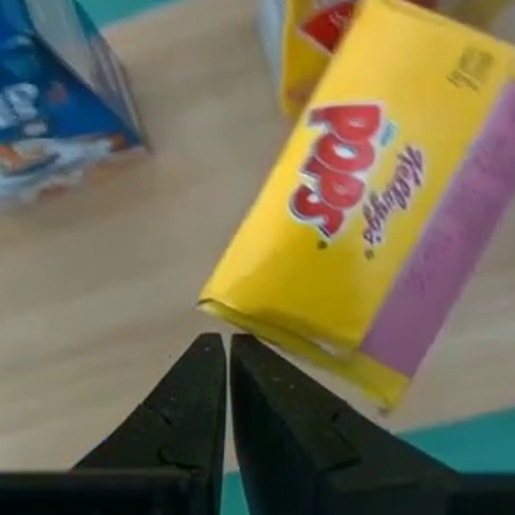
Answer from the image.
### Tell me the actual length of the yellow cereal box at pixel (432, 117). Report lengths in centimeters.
6.3

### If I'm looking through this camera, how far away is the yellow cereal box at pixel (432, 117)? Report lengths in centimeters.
9.5

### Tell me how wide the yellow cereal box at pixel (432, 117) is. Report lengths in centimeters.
3.9

